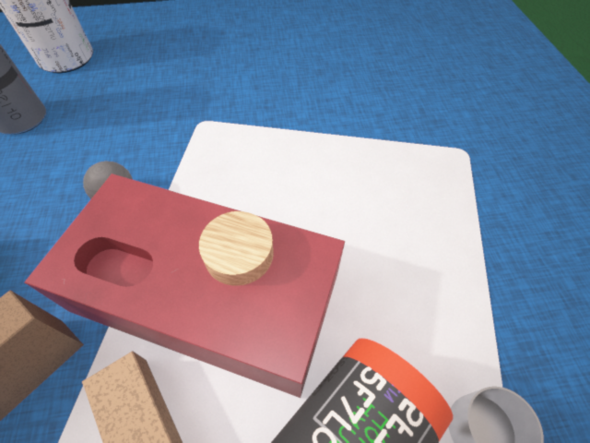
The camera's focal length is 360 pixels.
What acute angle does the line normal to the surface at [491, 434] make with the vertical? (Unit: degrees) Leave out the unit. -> 0
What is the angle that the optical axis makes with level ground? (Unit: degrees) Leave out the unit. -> 57
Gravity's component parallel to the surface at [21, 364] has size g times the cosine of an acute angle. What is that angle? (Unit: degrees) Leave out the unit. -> 0
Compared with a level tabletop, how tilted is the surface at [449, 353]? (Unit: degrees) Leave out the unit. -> 0
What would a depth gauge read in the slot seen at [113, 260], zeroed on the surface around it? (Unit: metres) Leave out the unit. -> 0.017
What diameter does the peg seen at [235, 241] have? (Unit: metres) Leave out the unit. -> 0.046
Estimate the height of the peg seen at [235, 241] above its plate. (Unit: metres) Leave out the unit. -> 0.017
